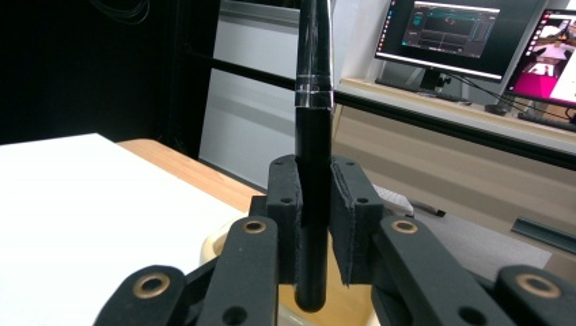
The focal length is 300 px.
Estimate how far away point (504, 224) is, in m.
1.125
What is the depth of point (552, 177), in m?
1.009
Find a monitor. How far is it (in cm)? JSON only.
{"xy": [454, 37], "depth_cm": 139.6}
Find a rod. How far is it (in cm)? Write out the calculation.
Location: (314, 84)
Edge pixels: (295, 156), (330, 156)
Size in pixels = 330 - 295 = 35 px
Actual size ≈ 1.2 cm
Distance = focal length * actual size / size in pixels = 300 * 1.2 / 35 = 10.3 cm
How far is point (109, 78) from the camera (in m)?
1.135
